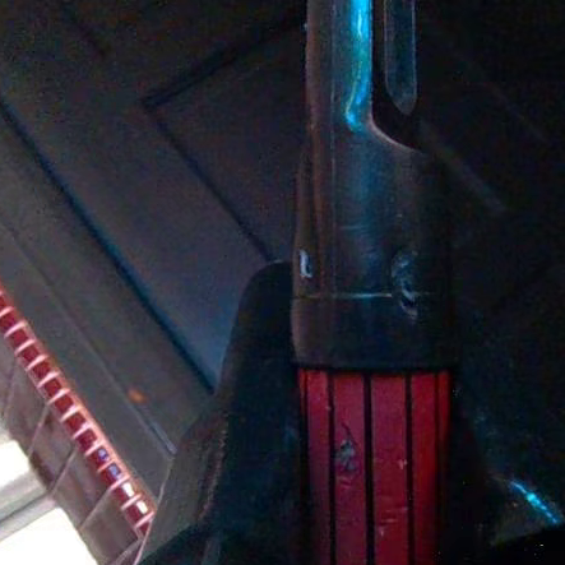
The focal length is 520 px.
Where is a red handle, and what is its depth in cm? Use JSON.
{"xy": [375, 439], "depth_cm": 6.1}
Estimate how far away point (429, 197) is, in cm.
6.2
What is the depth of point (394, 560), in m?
0.064
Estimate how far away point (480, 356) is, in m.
0.067
